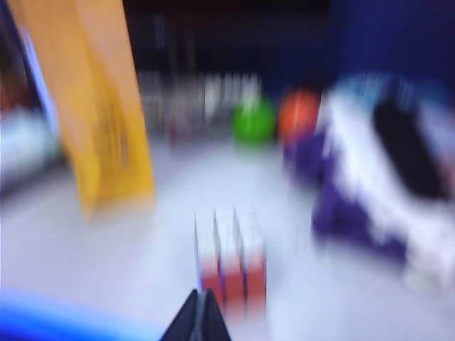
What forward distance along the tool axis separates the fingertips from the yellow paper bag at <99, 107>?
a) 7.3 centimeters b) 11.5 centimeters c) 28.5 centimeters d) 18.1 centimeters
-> c)
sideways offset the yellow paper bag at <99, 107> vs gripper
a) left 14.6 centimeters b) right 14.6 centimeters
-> a)
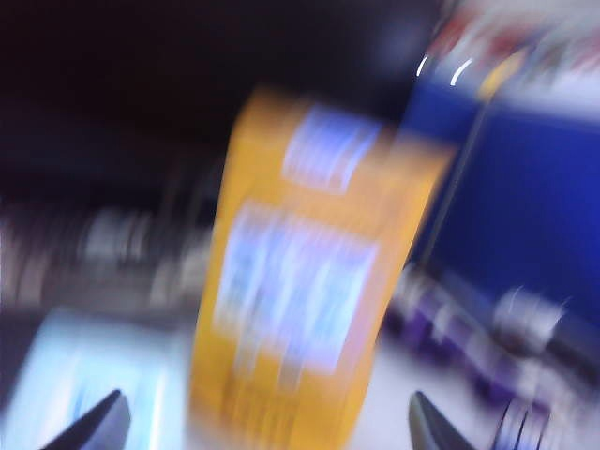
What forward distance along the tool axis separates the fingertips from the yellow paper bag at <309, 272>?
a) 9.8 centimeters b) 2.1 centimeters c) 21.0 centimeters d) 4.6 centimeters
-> c)
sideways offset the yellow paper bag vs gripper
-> Right 0.9 centimeters.
